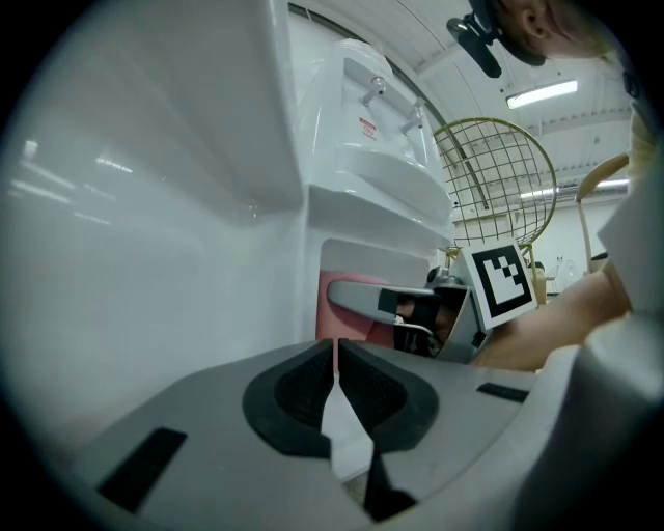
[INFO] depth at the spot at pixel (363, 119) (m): 0.204
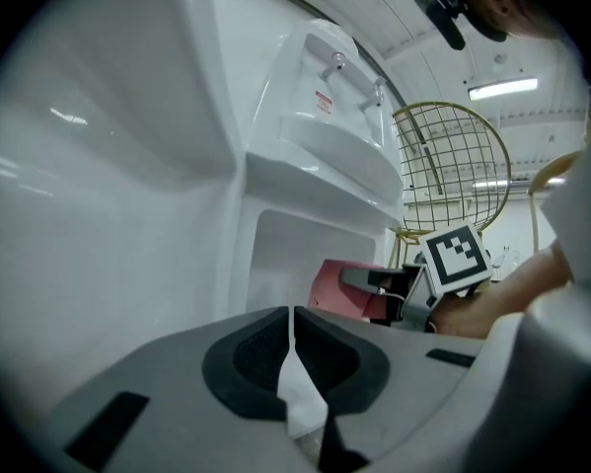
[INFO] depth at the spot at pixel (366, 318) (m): 0.191
